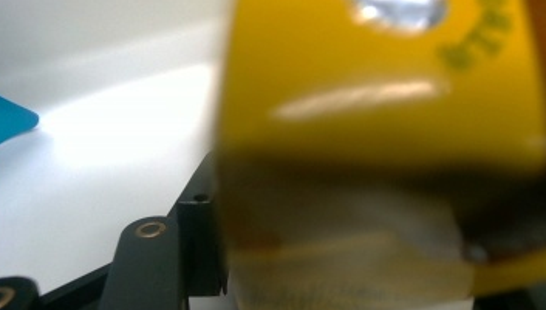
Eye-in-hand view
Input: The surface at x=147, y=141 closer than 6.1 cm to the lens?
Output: no
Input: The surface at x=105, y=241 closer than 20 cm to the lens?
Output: yes
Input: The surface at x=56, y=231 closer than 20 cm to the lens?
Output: yes
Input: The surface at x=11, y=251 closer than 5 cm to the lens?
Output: no
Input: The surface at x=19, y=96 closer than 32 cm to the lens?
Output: yes
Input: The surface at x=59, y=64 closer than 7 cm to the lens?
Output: no
